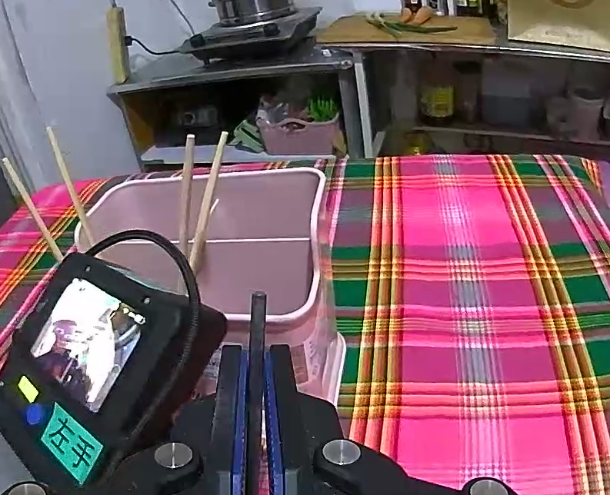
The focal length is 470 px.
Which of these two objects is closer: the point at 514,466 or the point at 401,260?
the point at 514,466

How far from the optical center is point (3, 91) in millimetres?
1001

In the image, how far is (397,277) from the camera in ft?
1.312

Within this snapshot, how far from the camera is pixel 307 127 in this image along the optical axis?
122.7 cm

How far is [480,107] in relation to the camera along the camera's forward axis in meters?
1.358

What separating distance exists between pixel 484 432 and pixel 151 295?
0.220m

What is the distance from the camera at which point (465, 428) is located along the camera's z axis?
10.66 inches

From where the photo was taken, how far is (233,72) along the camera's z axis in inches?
45.36

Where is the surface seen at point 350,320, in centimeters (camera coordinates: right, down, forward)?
(3.6, 5.7, 36.8)

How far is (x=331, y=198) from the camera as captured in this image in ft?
1.717

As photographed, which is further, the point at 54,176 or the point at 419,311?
the point at 54,176

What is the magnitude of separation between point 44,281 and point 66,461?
0.391m

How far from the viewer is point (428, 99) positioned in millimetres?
1390

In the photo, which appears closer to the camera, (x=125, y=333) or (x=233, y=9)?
(x=125, y=333)

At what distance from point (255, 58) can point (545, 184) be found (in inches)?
35.70

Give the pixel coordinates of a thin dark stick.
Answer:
(255,334)

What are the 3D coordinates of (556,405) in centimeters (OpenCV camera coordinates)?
(16.9, 10.3, 26.9)

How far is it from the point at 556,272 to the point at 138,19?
4.715ft
